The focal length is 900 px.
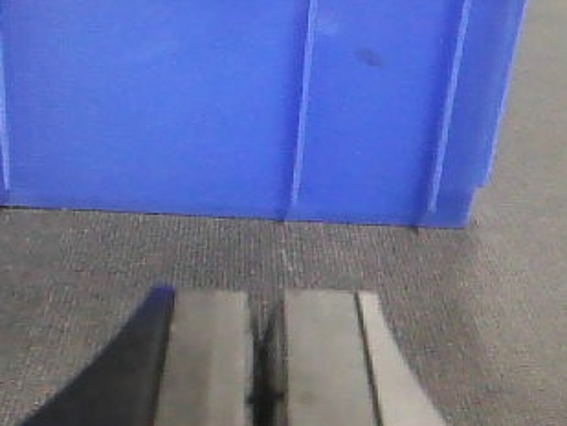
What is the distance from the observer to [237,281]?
1.286ft

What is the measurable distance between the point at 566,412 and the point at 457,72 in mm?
152

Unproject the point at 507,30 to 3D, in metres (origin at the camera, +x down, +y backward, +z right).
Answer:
(-0.081, -0.405, 0.099)

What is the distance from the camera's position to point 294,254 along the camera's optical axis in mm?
418

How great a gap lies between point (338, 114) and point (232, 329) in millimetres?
315

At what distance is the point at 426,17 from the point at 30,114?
181 mm

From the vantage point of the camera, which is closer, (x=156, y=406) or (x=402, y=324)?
(x=156, y=406)

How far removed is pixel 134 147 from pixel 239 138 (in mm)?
49

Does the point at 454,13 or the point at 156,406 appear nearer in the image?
the point at 156,406

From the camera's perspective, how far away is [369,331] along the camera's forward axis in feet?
0.373

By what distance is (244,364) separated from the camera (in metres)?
0.098

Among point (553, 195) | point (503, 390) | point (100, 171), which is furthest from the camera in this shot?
point (553, 195)

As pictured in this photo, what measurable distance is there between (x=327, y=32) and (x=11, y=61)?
0.454 ft

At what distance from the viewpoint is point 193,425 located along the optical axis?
0.284 feet

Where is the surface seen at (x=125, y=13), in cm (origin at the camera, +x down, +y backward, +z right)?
(-8.5, -38.2, -6.8)

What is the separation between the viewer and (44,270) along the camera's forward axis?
0.386 meters

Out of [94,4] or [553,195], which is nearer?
[94,4]

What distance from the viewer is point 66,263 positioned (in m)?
0.394

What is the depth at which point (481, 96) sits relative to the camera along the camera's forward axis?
417 millimetres

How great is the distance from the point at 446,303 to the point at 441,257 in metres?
0.039

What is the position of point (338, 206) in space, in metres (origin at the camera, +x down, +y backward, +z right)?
(-0.003, -0.440, 0.027)

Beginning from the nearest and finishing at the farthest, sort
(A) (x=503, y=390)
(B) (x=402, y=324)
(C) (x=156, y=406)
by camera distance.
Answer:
(C) (x=156, y=406)
(A) (x=503, y=390)
(B) (x=402, y=324)

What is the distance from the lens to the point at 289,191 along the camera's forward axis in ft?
1.421
